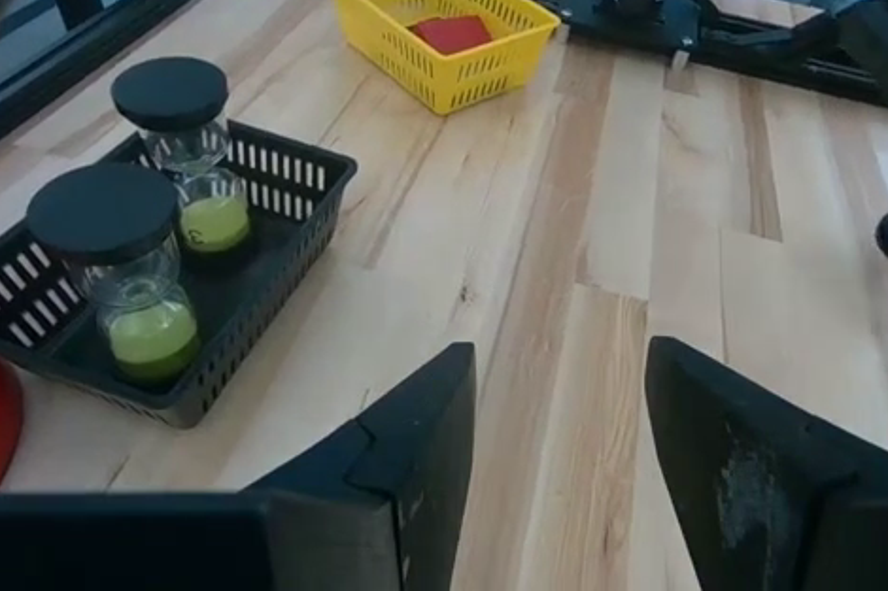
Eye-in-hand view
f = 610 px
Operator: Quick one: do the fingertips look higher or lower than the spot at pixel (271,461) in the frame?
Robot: Higher.
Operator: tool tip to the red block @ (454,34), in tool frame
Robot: Left by 0.057 m, up by 0.056 m, forward by 0.409 m.
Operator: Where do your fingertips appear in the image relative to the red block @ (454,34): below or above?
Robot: Below.
